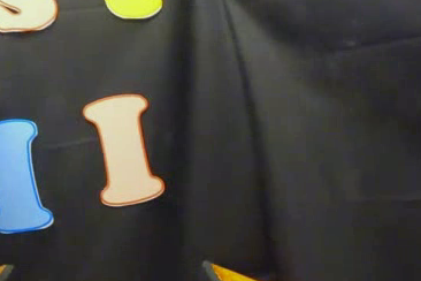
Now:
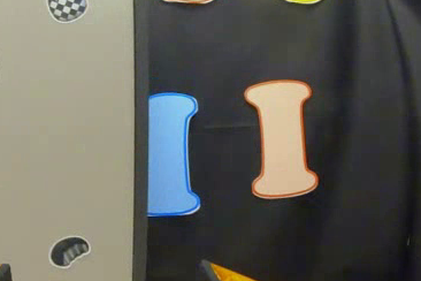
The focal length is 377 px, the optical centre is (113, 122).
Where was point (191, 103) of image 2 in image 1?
[31, 126]
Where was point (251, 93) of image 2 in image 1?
[88, 111]
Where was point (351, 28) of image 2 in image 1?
[189, 37]
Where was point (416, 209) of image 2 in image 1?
[270, 203]
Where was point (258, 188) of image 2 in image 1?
[106, 197]
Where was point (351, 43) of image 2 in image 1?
[190, 51]
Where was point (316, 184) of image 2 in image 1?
[163, 189]
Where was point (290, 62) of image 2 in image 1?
[126, 77]
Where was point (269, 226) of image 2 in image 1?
[122, 232]
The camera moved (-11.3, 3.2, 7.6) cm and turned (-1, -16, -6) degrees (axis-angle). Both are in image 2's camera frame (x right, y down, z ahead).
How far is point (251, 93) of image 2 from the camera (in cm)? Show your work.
Match in image 1: (88, 111)
Lens distortion: too large to triangulate
Estimated depth ≈ 78.5 cm
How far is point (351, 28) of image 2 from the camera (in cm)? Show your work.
Match in image 1: (189, 37)
Lens distortion: too large to triangulate
Estimated depth ≈ 76.1 cm
